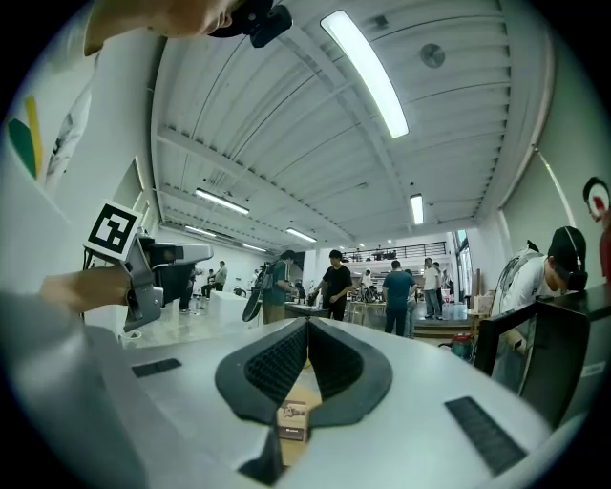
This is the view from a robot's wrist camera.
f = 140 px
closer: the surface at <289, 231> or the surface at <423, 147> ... The surface at <423, 147>.
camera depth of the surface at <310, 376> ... 1.37 m.
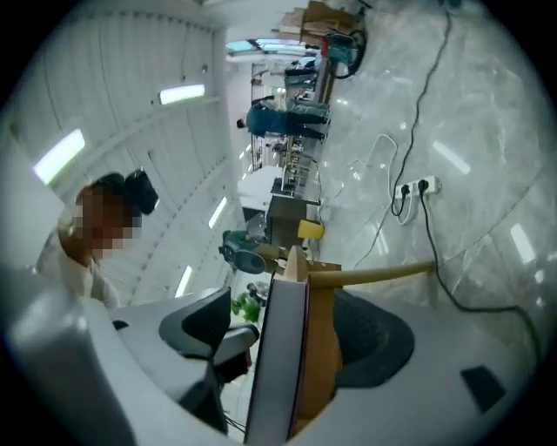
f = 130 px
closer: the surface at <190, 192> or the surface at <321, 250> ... The surface at <321, 250>.
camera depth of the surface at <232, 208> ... 5.21 m.
